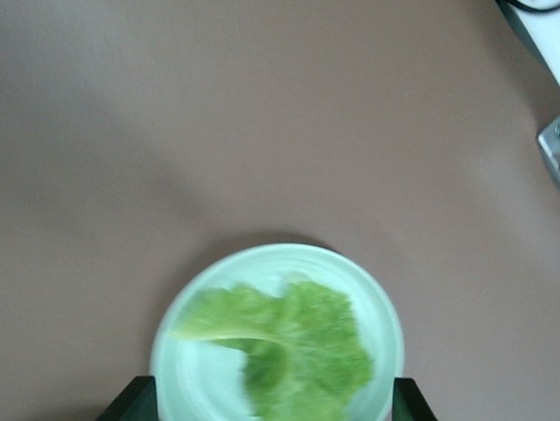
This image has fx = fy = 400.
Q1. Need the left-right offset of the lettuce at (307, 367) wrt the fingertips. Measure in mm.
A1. Right: 16 millimetres

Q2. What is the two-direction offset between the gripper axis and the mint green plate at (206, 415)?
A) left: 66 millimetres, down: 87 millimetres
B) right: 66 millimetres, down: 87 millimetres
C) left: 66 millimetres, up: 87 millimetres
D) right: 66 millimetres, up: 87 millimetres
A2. A

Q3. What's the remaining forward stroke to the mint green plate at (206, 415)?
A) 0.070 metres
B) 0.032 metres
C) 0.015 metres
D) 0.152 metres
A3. D

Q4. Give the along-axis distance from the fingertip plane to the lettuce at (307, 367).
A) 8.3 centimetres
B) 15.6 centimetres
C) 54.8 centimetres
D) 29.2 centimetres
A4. B

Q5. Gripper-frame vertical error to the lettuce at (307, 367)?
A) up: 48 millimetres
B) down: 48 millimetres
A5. B

